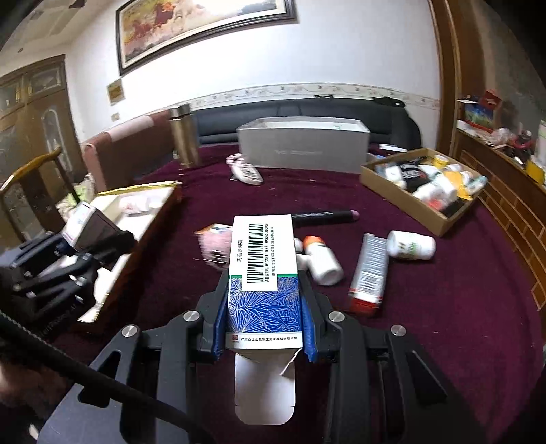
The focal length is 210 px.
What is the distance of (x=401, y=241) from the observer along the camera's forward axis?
0.208 m

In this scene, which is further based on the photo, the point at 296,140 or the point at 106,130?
the point at 106,130

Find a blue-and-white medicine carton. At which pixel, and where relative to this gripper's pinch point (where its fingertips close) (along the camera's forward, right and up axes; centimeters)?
(262,259), offset (-2.5, -0.1, 1.9)

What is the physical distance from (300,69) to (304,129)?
1332 millimetres

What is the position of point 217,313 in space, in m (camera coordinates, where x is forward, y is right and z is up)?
(0.079, -0.018, -0.036)

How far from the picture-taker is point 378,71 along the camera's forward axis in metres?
1.095

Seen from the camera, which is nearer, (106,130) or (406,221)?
(406,221)

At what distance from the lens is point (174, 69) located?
1.425 metres

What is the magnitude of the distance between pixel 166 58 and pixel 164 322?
217.2cm

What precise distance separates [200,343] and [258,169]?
44.5 cm

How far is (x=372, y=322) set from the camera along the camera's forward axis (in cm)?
16.7

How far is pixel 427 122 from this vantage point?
1152 mm

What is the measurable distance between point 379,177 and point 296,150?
18.6 centimetres

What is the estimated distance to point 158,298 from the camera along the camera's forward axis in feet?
0.707

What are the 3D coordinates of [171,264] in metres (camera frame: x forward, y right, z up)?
(0.261, -0.121, -0.054)

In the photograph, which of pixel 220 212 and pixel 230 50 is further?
pixel 230 50

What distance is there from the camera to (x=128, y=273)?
22.1 centimetres

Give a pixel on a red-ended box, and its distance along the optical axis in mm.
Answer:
(369, 273), 183 mm

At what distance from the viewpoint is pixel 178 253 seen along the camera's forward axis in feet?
0.916
